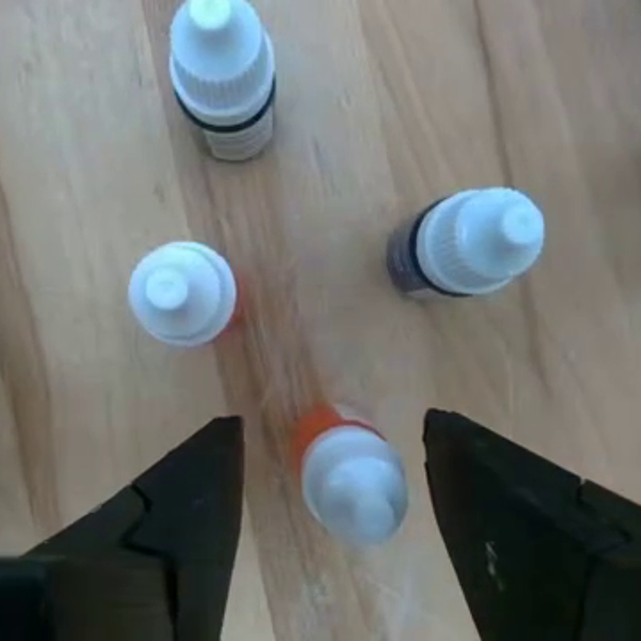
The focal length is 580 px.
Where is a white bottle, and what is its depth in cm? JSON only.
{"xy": [223, 64], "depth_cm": 8.4}
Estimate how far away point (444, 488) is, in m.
0.097
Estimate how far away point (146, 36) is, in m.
0.122
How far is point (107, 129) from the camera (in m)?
0.122
